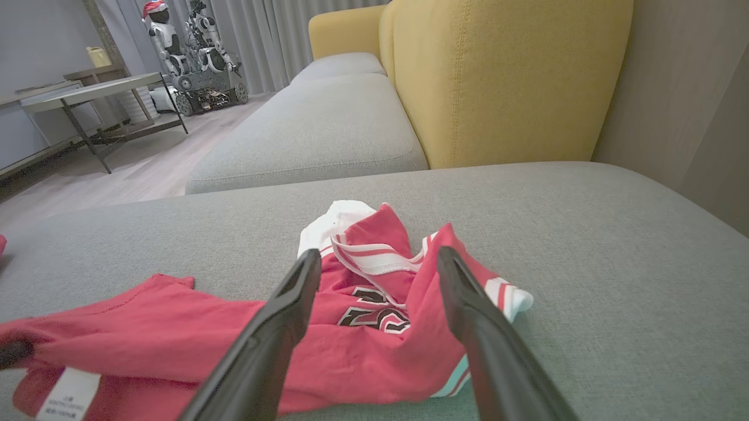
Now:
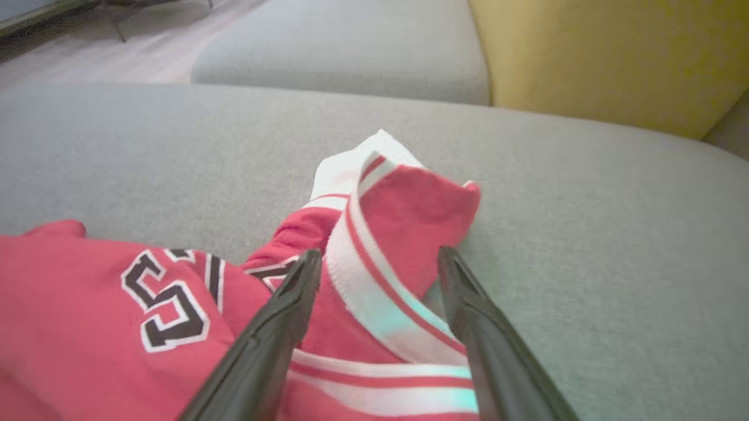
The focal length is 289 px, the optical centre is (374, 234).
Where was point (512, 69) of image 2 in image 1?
[436, 141]
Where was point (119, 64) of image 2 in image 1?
[107, 192]
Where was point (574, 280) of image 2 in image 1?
[486, 264]
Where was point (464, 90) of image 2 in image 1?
[405, 162]
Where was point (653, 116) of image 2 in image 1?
[545, 151]
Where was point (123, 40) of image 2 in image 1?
[108, 171]
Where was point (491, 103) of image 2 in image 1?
[429, 167]
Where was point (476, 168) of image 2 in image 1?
[413, 210]
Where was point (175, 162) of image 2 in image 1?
[196, 247]
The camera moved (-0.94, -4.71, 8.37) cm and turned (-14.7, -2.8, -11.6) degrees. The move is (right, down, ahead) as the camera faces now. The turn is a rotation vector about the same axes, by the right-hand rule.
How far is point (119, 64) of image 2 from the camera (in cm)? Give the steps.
Match in image 1: (107, 192)
Lens distortion: too large to triangulate
Depth ≈ 134.2 cm
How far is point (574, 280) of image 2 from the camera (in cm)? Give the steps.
Match in image 1: (486, 264)
Lens distortion: small
Corrected for the turn = (486, 264) rotated by (14.7, 2.8, 11.6) degrees = (501, 214)
Parallax in x = 501 - 574 = -73 px
Pixels from centre = 501 - 374 = 127 px
Depth = (focal length * move right - pixels from centre * move ahead) / parallax = (289 * (-0.94) - 127 * 8.37) / (-73) = (-271.66 - 1062.99) / (-73) = -1334.65 / (-73) = 18.3 cm
